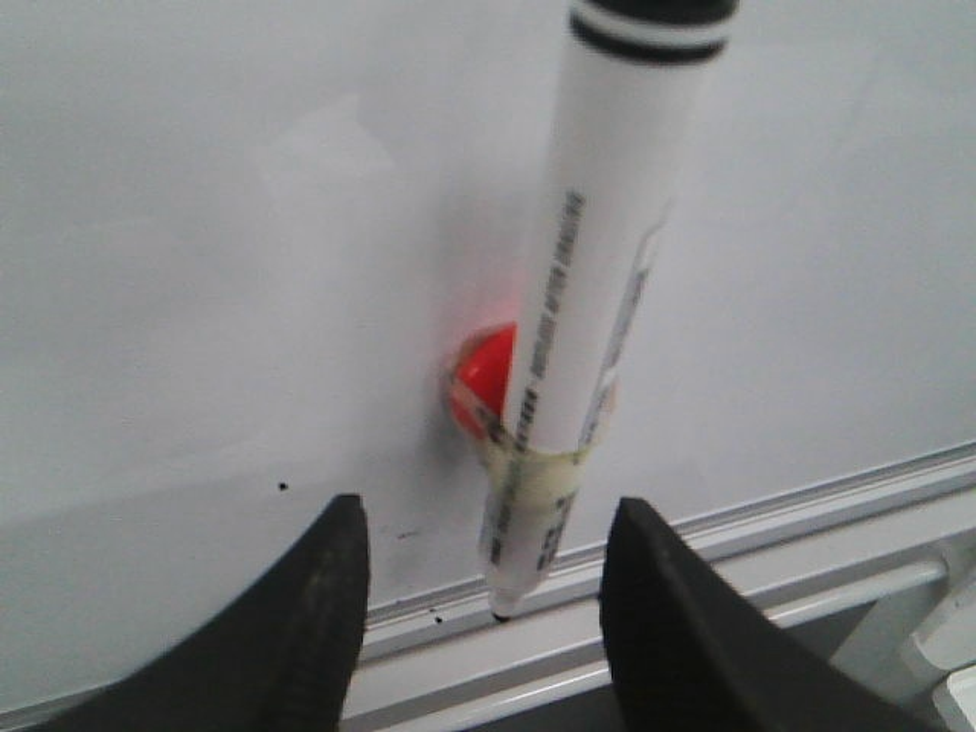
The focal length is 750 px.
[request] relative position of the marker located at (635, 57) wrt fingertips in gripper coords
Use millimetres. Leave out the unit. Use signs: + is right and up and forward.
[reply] 14, 71, -19
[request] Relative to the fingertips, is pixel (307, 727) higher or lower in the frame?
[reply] lower
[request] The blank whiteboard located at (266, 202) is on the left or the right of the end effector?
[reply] left
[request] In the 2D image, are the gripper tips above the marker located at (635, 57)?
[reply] no
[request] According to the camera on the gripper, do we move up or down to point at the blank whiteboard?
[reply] up
